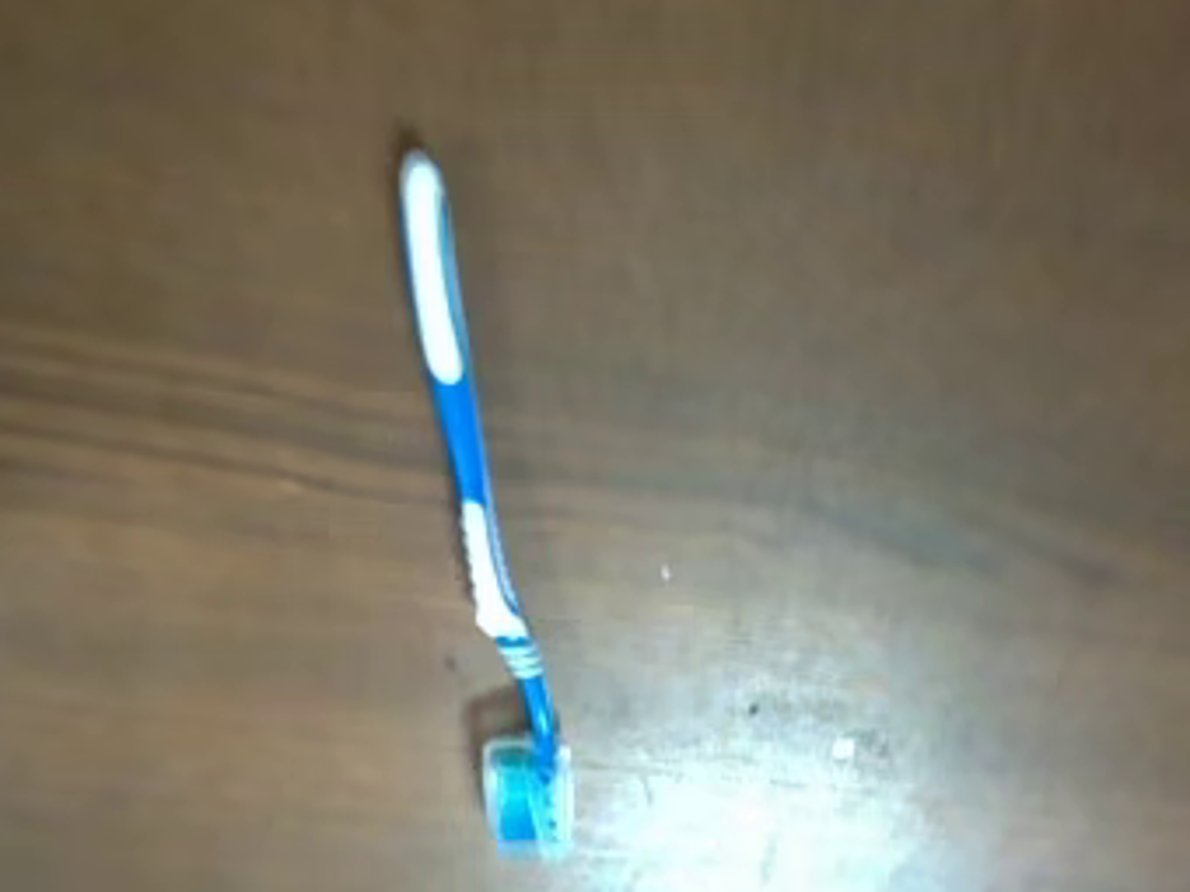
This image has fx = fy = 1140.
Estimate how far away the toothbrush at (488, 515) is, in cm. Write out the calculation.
Real size ≈ 18.4 cm
Opposite edges: (439, 172), (536, 851)
Size in pixels = sqrt((536 - 439)^2 + (851 - 172)^2) = 686 px
Distance from the camera = focal length * real size / size in pixels = 1140 * 18.4 / 686 = 30.6 cm
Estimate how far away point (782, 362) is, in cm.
27.9
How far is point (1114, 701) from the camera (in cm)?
32.5
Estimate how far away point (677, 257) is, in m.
0.268
